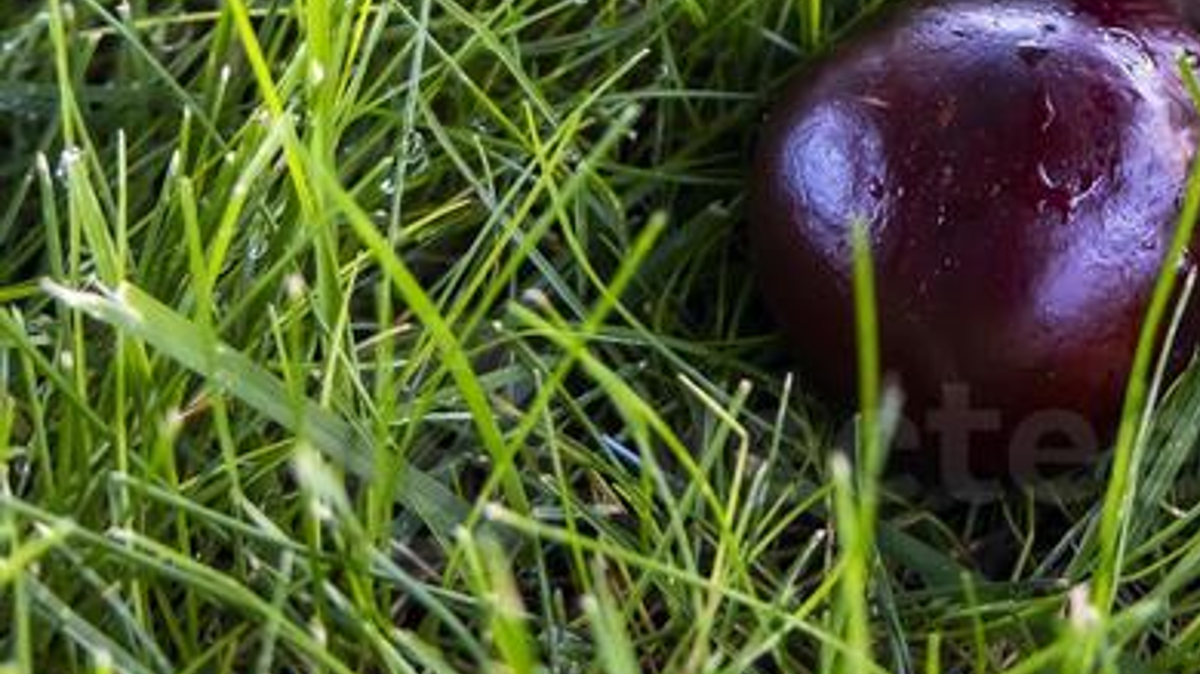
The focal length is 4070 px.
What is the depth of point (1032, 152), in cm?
25.4
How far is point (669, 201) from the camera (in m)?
0.274
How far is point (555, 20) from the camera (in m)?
0.280
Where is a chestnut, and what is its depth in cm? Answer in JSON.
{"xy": [998, 216], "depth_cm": 25.3}
